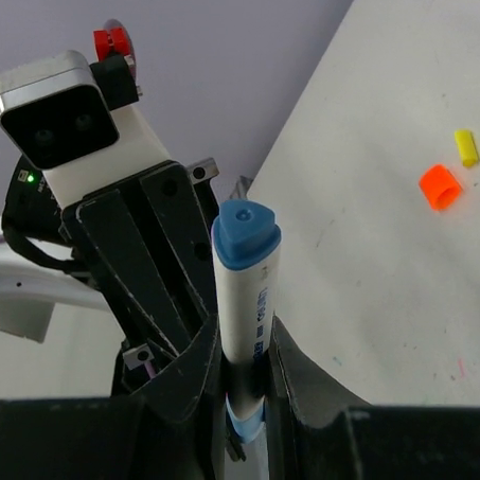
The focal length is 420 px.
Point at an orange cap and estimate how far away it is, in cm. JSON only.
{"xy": [439, 185], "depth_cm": 33.2}
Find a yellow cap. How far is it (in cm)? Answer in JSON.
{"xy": [462, 136], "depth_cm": 33.0}
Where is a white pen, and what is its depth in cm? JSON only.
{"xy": [246, 233], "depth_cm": 7.5}
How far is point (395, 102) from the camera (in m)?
0.432
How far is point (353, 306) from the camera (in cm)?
41.1
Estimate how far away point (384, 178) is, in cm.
41.7
